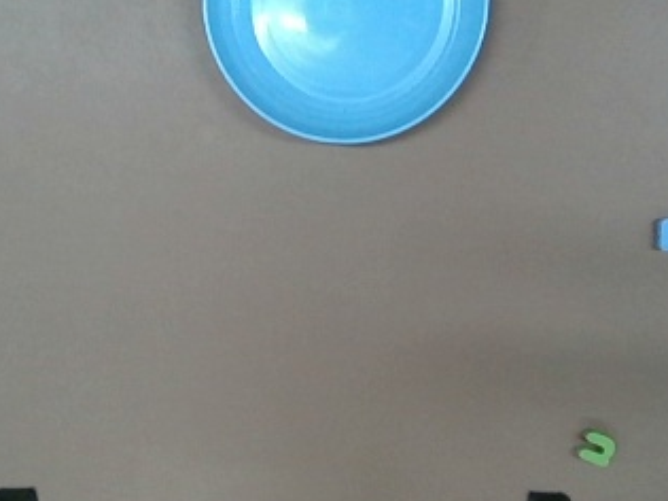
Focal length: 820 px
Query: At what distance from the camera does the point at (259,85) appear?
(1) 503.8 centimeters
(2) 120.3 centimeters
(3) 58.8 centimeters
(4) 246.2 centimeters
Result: 3
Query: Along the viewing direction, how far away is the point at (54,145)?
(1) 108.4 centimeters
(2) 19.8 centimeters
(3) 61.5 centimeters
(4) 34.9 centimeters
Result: 3
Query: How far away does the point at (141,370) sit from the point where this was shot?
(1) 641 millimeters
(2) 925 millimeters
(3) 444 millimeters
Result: 1
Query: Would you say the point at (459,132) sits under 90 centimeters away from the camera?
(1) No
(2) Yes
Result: 2
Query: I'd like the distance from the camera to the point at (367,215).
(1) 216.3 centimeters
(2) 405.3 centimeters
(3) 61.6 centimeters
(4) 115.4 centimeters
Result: 3
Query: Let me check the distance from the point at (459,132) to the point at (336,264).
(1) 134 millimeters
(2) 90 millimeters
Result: 1
